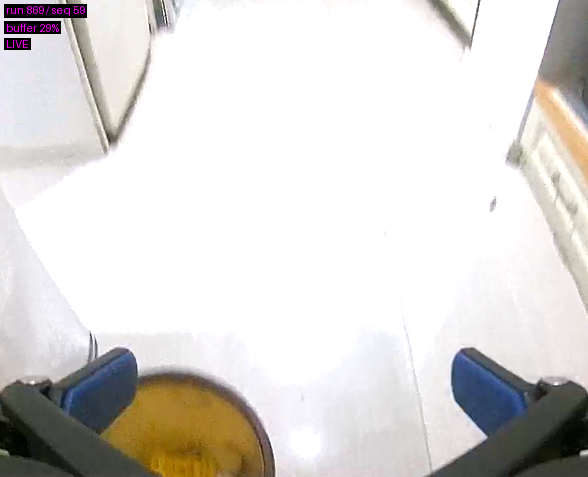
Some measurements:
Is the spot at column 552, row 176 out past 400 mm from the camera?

Yes.

